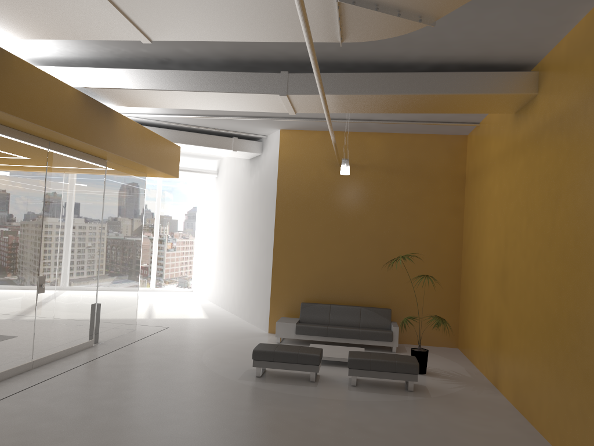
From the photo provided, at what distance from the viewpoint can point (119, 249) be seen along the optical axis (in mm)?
9816

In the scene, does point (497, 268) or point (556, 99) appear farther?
point (497, 268)

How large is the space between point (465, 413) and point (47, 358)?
19.7 feet

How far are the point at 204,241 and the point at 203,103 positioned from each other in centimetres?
1018

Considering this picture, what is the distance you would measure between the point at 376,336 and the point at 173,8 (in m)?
7.16

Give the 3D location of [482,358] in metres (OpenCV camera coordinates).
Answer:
(3.13, 2.28, 8.67)

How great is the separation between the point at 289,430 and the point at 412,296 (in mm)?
5983

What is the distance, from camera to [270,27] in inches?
198

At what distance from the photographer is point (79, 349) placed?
338 inches

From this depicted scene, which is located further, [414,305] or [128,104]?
[414,305]

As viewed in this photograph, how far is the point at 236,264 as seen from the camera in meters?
13.8

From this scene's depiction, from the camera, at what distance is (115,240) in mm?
9630

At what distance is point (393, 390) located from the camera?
288 inches

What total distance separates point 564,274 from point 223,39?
4371 millimetres

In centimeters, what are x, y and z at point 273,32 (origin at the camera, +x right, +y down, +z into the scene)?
(-24, -191, 517)

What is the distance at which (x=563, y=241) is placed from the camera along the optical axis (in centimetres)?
551

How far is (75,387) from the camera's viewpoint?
260 inches

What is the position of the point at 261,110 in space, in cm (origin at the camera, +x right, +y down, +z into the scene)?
(-55, -173, 790)

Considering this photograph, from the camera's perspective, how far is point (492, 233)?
845 cm

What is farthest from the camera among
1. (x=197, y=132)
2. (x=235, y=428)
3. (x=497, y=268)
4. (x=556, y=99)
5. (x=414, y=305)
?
(x=197, y=132)

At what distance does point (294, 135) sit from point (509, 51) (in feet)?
18.9

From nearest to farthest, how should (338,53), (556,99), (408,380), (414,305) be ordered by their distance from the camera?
(556,99) < (338,53) < (408,380) < (414,305)

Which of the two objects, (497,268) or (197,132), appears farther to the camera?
(197,132)
